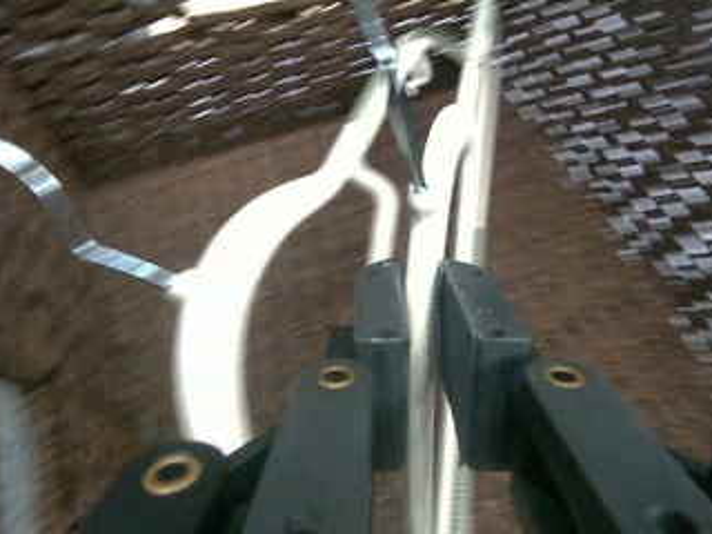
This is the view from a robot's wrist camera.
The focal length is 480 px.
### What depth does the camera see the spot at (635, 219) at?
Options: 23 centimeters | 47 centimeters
23 centimeters

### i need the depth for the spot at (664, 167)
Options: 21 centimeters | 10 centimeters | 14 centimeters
21 centimeters

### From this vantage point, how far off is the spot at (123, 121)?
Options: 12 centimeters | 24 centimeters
24 centimeters

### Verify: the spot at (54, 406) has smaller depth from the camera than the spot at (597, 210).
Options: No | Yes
Yes

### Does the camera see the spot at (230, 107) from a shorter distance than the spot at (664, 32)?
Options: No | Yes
No

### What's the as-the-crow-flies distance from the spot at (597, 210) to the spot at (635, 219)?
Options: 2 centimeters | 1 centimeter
2 centimeters

